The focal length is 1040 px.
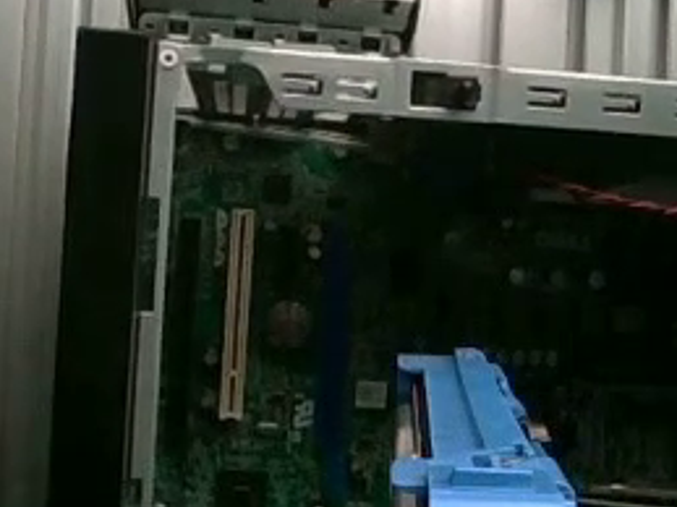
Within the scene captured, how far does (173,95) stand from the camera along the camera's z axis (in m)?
0.282

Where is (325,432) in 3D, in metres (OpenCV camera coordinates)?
(-0.005, 0.075, 0.437)

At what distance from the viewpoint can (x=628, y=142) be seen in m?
0.297

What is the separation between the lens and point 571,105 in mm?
287

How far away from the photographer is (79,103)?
274 millimetres

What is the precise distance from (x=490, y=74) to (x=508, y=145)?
0.106 feet

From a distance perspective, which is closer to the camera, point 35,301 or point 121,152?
point 121,152

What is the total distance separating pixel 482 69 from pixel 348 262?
0.164m

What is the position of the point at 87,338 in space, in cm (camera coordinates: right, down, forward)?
(-6.5, 2.2, 27.5)

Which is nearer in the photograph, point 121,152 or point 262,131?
point 121,152

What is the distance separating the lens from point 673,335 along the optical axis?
0.447 m

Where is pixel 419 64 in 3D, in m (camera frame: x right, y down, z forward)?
(0.022, -0.052, 0.284)

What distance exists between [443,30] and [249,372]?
172 millimetres

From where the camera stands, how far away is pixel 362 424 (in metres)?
0.440

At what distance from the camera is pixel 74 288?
274 mm

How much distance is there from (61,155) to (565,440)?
247 millimetres

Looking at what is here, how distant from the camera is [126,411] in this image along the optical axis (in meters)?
0.276

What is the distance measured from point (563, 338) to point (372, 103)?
7.90 inches

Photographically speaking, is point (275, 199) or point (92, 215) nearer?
point (92, 215)

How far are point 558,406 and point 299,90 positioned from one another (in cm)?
22.3

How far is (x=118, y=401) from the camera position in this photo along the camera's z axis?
0.276 metres
